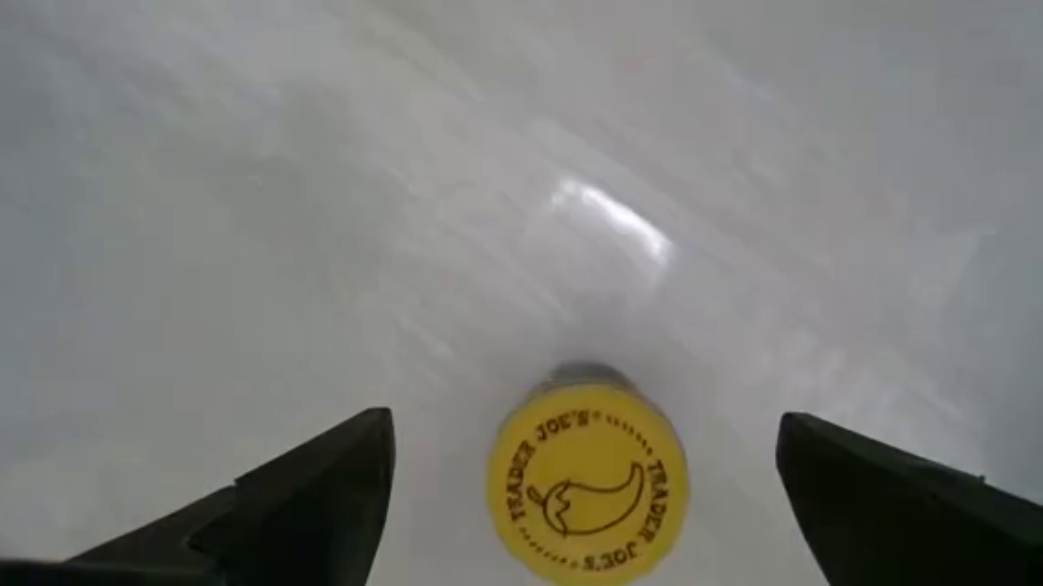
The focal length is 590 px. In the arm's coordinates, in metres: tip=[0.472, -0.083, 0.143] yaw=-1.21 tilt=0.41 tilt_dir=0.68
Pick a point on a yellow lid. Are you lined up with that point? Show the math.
Yellow lid: pixel (589, 475)
Going straight down, the gripper lands at: (596, 416)
Offset right in the image ≈ -0.002 m
Offset up in the image ≈ -0.013 m
Image right, in the arm's axes = (cos(yaw), sin(yaw)) = (cos(-1.21), sin(-1.21)) = (0.353, -0.936)
Image up, in the arm's axes = (-sin(yaw), cos(yaw)) = (0.936, 0.353)
Move = offset right × image right + offset up × image up = -0.002 × (0.353, -0.936) + (-0.013) × (0.936, 0.353) = (-0.013, -0.003) m
Goal = tip + move = (0.472, -0.083) + (-0.013, -0.003) = (0.459, -0.086) m
Distance to move = √((-0.013)² + (-0.003)²) = 0.013 m
Lined up (within 0.02 m)? 0.013 < 0.02, so yes
